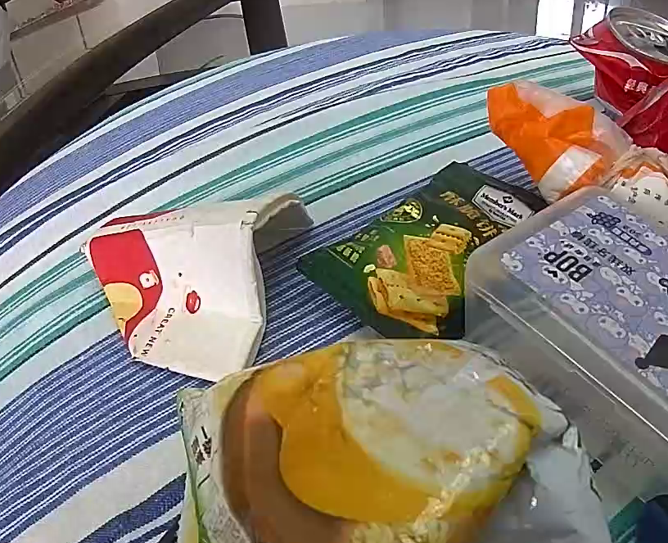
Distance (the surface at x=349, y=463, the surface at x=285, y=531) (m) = 0.013
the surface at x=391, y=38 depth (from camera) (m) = 0.349
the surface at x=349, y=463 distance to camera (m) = 0.065
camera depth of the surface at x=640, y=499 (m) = 0.096
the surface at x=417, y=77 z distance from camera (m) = 0.284
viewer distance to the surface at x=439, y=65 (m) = 0.297
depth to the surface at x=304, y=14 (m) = 2.170
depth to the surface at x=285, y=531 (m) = 0.061
